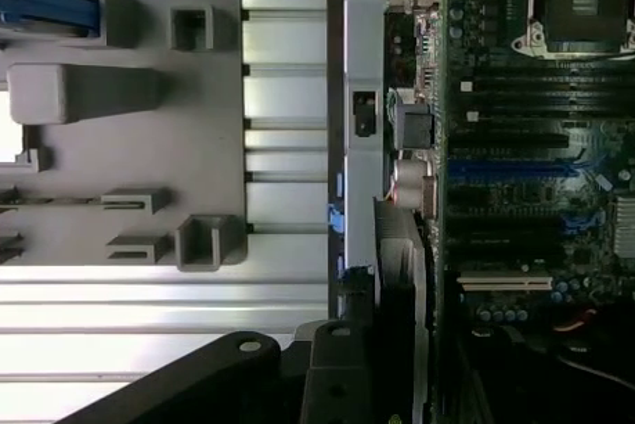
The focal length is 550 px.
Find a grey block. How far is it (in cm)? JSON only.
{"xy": [210, 243], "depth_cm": 39.3}
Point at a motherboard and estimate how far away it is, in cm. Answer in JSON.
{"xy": [598, 69], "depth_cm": 38.6}
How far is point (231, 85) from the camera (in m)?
0.40
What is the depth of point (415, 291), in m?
0.13
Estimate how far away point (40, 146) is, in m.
0.40
